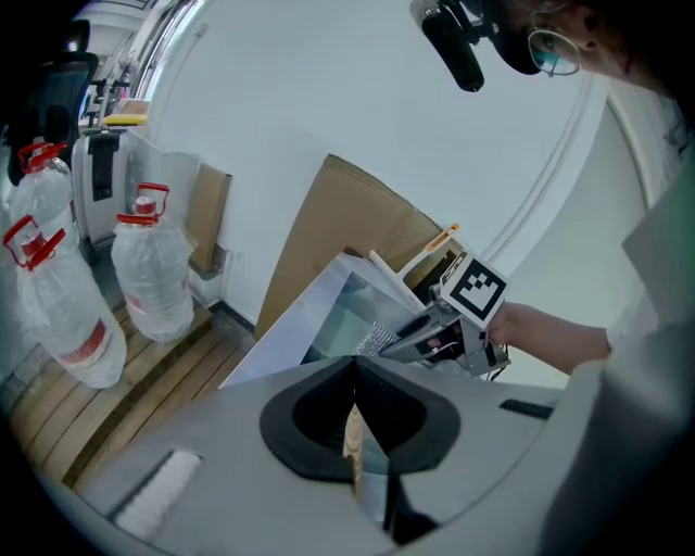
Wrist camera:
The camera depth at the cardboard sheet at (337, 227) is 50 cm.
The camera depth at the spot at (238, 320) is 87 cm.
The spot at (294, 321) sits 20 cm from the camera.
The spot at (496, 266) appears at a camera distance of 43 cm.
In camera coordinates, the spot at (289, 330) has a depth of 18 cm.
